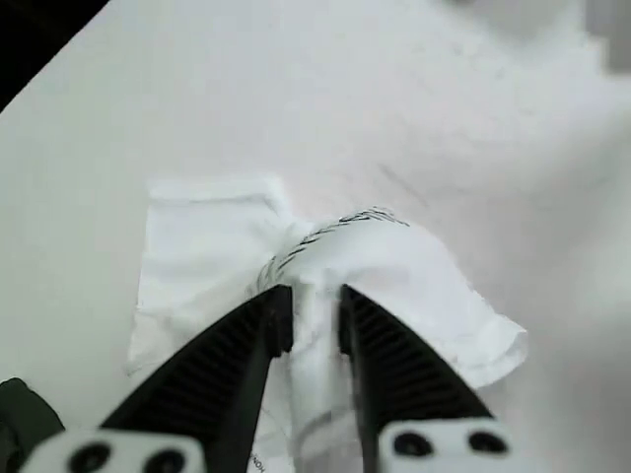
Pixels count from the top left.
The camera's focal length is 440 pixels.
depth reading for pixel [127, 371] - 34.7 cm
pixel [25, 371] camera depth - 37.6 cm
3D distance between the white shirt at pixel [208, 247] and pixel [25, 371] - 19.5 cm
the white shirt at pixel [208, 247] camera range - 34.6 cm
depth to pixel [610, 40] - 28.8 cm
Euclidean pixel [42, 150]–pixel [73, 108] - 4.8 cm
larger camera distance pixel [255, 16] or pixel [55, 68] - pixel [55, 68]
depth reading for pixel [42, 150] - 41.2 cm
